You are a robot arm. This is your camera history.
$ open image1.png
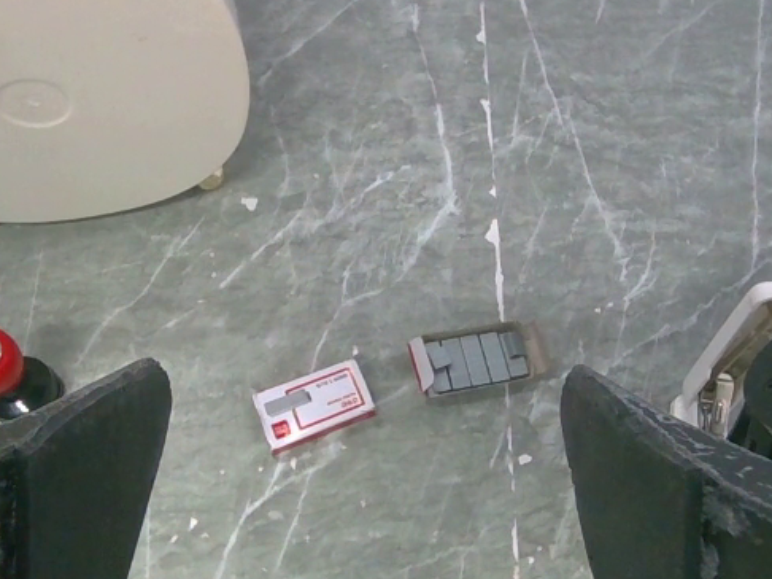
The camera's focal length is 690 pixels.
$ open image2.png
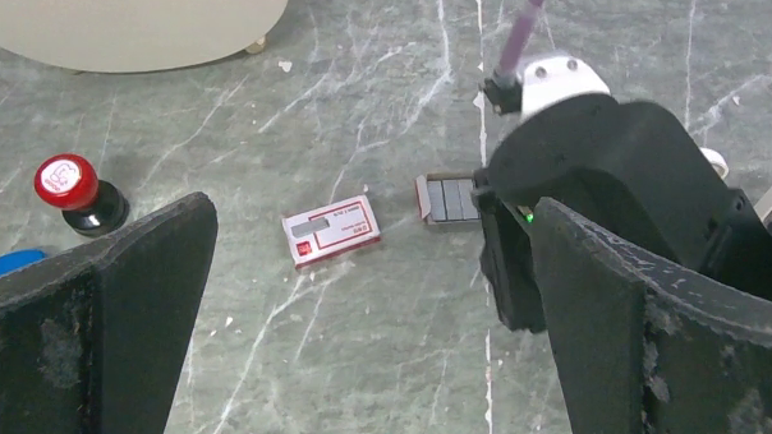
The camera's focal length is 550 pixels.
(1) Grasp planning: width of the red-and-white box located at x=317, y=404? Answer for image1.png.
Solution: The estimated width of the red-and-white box located at x=317, y=404 is 0.035 metres.
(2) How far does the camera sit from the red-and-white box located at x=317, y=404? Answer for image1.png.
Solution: Seen from the camera, the red-and-white box located at x=317, y=404 lies at a depth of 0.422 metres.
